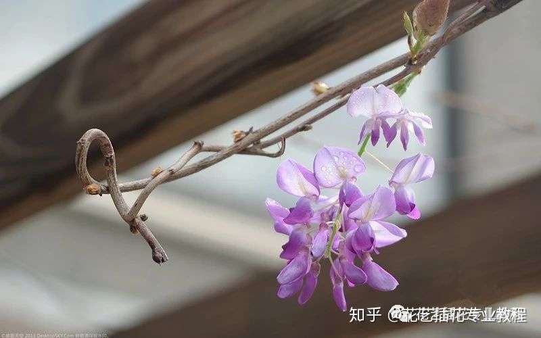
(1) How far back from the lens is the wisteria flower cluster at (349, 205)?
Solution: 0.363 m.
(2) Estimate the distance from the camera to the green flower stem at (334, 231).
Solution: 0.375 m.
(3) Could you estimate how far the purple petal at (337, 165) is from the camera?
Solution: 0.369 m.
